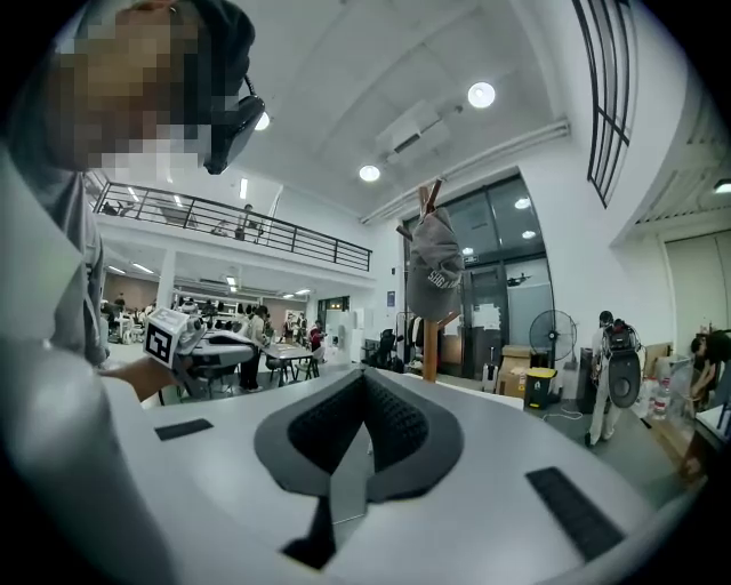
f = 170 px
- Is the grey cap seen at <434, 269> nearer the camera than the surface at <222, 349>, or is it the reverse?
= surface at <222, 349>
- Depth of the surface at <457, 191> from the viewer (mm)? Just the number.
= 3613
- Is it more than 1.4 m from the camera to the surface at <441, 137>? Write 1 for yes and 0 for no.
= 1
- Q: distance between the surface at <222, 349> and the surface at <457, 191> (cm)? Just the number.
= 486.9
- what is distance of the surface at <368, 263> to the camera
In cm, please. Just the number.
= 569.1
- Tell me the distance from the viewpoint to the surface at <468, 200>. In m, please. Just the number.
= 3.634
